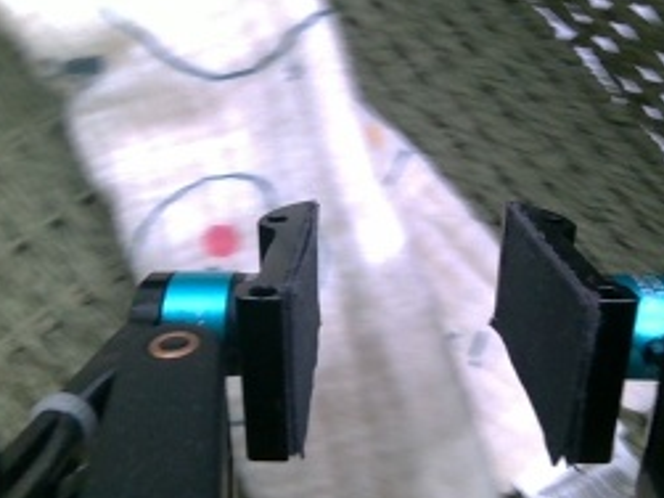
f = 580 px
Q: distance from camera to the point at x=154, y=337, in metres? A rough figure will do. Number only.
A: 0.07
Q: Tell me how far into the scene the cloth at x=231, y=104 sits, measured from the camera. I need it in metres. A rough figure will do. Number only.
A: 0.17
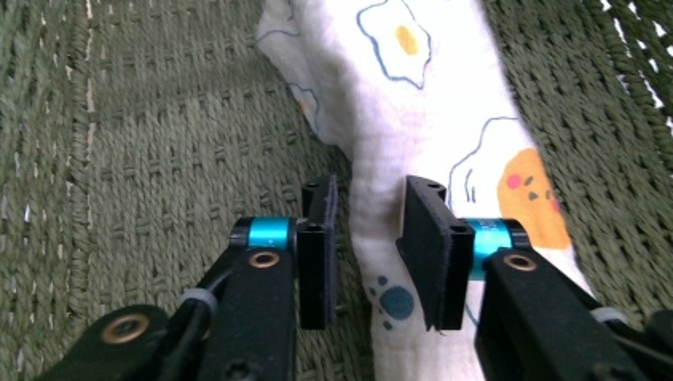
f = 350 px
Q: distance from camera to the cloth at x=413, y=94, in metres? A rough figure will do. Number only.
A: 0.12
Q: Tell me how far into the scene the point at x=238, y=26 sits, measured from the camera. I need it in metres. A rough figure will do. Number only.
A: 0.17
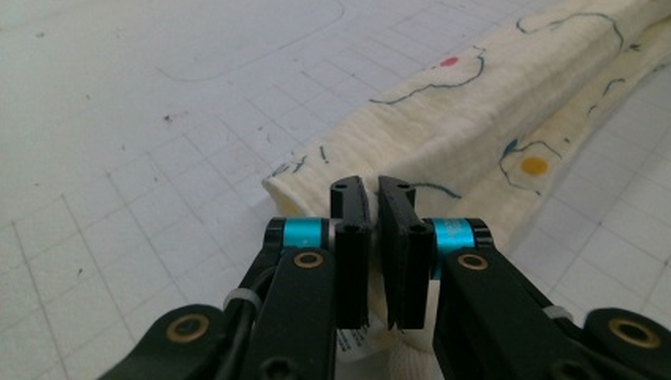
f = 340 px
Q: distance from camera to the point at x=117, y=75, in metres? A rough figure will do. Number only.
A: 0.21
Q: Tell me how far into the scene the point at x=646, y=274 sits, measured from the camera. I need it in metres. A rough figure will do. Number only.
A: 0.12
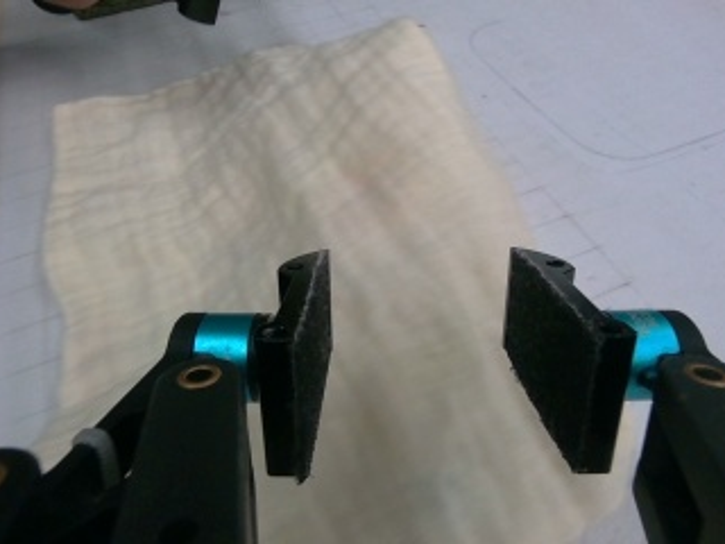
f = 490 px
Q: distance from camera to the cloth at x=263, y=171, in metres? A rough figure will do. Number only.
A: 0.24
Q: Tell me how far into the scene the point at x=676, y=325 sits, measured from the camera. I need it in metres. A rough figure will do. Number only.
A: 0.08
